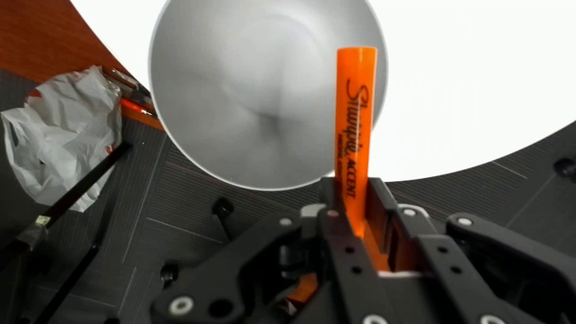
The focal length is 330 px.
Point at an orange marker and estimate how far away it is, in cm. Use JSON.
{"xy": [357, 57], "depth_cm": 13.5}
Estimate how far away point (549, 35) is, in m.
0.29
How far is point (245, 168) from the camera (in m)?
0.27
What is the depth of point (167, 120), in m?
0.24
